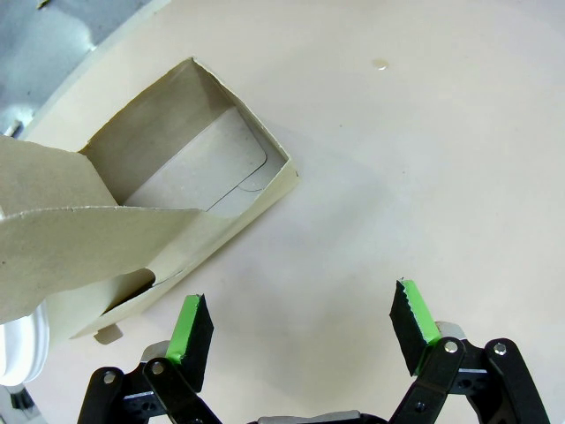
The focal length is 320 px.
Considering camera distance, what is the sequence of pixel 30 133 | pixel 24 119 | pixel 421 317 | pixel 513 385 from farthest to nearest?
pixel 24 119
pixel 30 133
pixel 421 317
pixel 513 385

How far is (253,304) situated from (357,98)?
18.3 centimetres

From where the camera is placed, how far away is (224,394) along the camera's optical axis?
24.3cm

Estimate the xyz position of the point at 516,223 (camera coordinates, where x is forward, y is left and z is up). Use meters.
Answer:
(0.215, -0.194, -0.005)

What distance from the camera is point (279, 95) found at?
9.88 inches

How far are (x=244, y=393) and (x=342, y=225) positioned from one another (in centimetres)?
16.2

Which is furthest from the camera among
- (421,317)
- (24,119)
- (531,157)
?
(24,119)

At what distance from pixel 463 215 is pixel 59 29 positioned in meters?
2.387

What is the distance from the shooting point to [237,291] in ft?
0.811

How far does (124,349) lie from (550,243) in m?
0.399

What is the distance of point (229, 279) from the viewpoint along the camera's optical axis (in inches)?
9.78

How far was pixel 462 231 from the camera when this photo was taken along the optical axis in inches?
8.78

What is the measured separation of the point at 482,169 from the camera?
0.223 m

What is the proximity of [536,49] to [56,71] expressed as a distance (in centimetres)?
214.8

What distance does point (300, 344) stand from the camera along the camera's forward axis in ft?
0.778

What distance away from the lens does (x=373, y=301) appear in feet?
0.757

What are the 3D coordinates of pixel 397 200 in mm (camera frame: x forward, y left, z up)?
(233, -88, 13)

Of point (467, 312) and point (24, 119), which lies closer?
point (467, 312)

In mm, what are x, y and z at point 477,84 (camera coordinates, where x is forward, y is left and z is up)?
(226, -169, 115)

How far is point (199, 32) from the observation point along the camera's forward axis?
26.6 centimetres

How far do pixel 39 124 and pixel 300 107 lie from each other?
0.307 meters

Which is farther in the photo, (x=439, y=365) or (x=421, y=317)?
(x=421, y=317)

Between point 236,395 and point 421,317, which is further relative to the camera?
point 236,395
